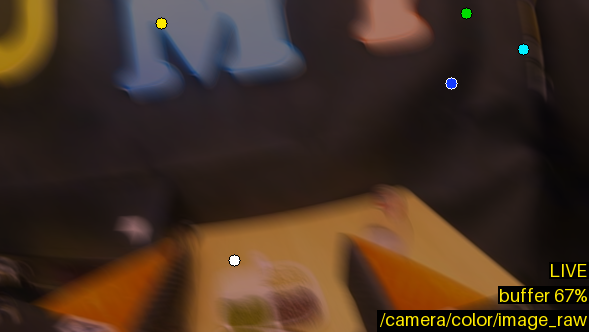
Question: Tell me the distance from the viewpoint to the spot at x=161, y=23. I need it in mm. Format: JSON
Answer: {"result_mm": 500}

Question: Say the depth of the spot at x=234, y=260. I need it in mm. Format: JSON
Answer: {"result_mm": 617}

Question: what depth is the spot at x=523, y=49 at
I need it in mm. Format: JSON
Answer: {"result_mm": 639}

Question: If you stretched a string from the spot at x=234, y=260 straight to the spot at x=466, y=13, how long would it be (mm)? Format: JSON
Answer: {"result_mm": 764}

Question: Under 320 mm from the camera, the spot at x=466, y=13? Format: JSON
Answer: {"result": false}

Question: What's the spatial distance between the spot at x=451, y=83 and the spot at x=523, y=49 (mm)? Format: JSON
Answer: {"result_mm": 244}

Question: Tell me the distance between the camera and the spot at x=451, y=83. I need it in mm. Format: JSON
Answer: {"result_mm": 672}

